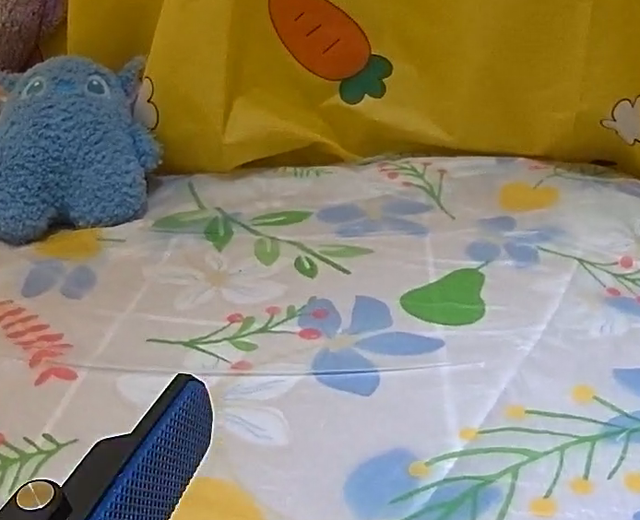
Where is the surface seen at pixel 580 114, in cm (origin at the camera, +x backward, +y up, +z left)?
(-53.1, 15.3, -27.1)

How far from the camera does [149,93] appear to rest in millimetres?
538

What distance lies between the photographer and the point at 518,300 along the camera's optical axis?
0.381m

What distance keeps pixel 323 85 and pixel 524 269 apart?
324mm

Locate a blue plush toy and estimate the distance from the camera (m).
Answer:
(65, 152), 0.471 m

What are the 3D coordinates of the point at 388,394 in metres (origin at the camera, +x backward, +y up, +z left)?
(-0.299, -0.073, -0.036)

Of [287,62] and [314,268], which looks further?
[287,62]

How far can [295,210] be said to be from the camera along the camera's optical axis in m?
0.522

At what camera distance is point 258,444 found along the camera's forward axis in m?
0.267

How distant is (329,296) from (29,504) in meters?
0.328

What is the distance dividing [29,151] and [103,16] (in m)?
0.187

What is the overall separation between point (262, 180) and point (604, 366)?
38.5 cm

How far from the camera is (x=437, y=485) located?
23.5 centimetres

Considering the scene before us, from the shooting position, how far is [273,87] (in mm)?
589

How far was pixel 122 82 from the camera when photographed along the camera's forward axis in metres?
0.553

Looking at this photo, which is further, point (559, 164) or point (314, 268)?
point (559, 164)

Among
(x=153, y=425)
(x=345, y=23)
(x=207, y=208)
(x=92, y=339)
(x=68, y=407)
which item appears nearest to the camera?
(x=153, y=425)

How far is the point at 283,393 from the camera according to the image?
30.4cm
